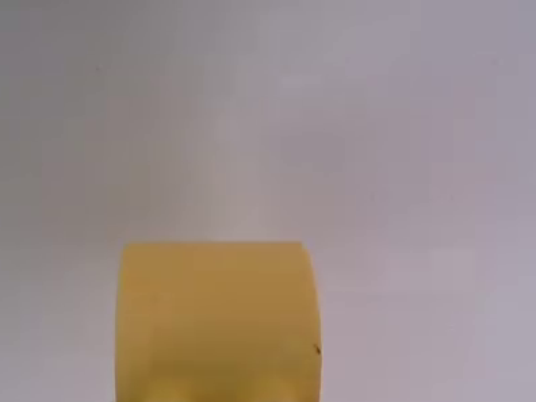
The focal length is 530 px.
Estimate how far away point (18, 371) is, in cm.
15.2
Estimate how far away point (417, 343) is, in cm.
18.1
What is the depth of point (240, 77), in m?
0.128
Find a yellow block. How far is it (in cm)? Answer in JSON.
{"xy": [218, 360], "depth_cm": 8.2}
